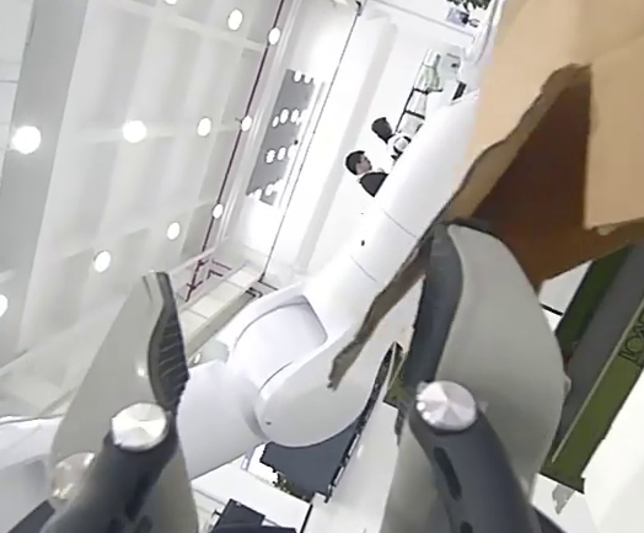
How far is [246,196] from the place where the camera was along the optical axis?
631.7 centimetres

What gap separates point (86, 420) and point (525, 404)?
76 millimetres

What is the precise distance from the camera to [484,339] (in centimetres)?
10.2

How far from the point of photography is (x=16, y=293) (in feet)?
15.522

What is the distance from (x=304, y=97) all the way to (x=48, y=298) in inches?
120.92

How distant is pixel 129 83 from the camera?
4921 millimetres

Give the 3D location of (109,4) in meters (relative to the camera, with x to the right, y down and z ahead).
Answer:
(-1.624, -2.012, 4.459)

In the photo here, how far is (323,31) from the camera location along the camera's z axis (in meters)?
5.733

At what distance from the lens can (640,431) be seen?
515 millimetres

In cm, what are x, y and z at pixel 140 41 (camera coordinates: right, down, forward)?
(-150.3, -187.3, 485.0)

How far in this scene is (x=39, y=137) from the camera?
14.698ft

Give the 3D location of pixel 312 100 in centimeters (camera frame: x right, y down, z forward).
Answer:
(-9.0, -167.0, 588.3)

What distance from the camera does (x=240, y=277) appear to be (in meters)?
6.377

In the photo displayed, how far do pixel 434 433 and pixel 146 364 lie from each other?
5.4 cm

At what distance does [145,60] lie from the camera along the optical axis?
502.1cm

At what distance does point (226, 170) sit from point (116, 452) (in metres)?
6.454
